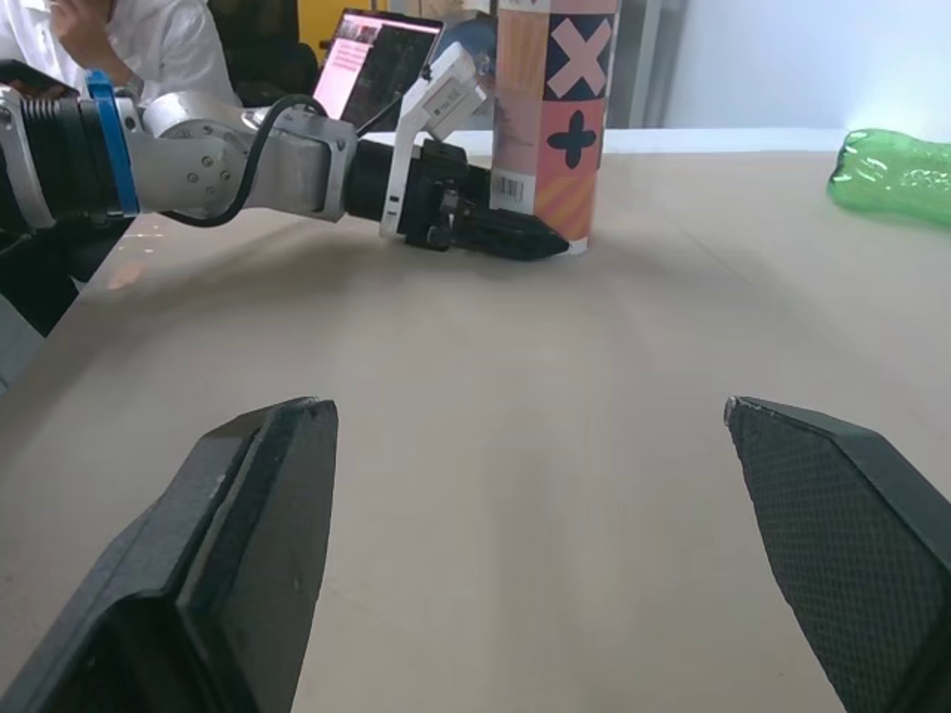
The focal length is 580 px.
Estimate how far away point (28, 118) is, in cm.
27.9
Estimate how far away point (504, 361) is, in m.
0.276
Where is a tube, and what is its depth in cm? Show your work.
Pixel: (547, 112)
Edge pixels: (494, 119), (603, 126)
Size in pixels = √((603 − 494)² + (126 − 119)²) = 109 px
Physical size ≈ 6.6 cm
Distance from the camera = focal length × physical size / size in pixels = 580 × 6.6 / 109 = 35.1 cm
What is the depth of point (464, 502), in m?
0.203
